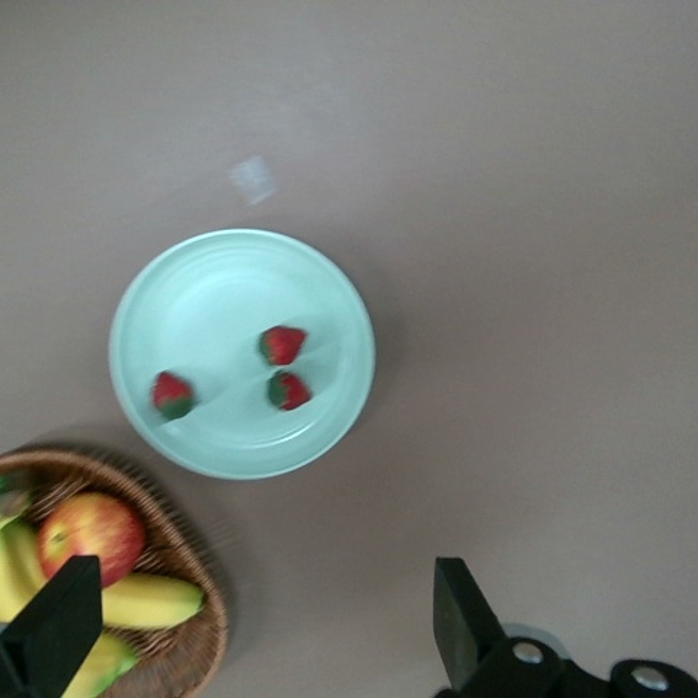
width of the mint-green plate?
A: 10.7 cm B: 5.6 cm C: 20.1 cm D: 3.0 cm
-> C
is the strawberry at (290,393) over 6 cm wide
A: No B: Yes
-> A
